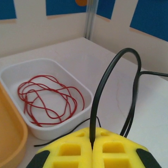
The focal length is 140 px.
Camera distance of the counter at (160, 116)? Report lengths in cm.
40.3cm

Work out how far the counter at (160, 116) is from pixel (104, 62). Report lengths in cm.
30.9cm

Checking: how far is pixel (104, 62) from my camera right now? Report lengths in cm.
60.2cm

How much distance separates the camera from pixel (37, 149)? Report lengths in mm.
289mm

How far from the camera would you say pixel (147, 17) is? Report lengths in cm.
58.2cm

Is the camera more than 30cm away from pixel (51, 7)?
Yes

